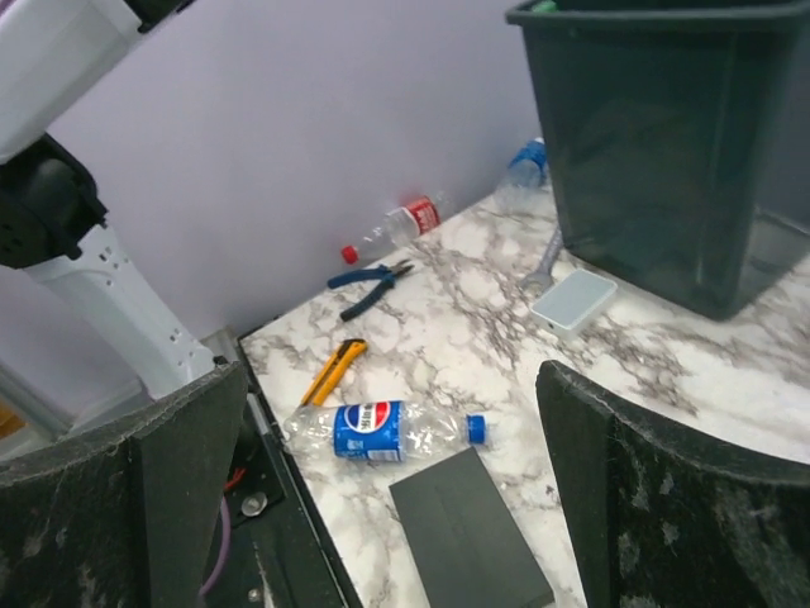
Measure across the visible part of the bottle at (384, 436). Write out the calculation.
True size ≈ 6.4 cm
Endpoints: (384, 402), (384, 460)
Size in the image = 460 − 402 = 58 px
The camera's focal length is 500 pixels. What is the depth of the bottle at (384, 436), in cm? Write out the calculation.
Distance = focal length × true size ÷ size in the image = 500 × 6.4 ÷ 58 = 55.2 cm
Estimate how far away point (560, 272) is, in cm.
72.6
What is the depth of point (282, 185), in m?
0.793
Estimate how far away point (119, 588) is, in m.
0.085
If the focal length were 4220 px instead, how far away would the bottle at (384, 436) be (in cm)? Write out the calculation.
Distance = focal length × true size ÷ size in the image = 4220 × 6.4 ÷ 58 = 465.7 cm
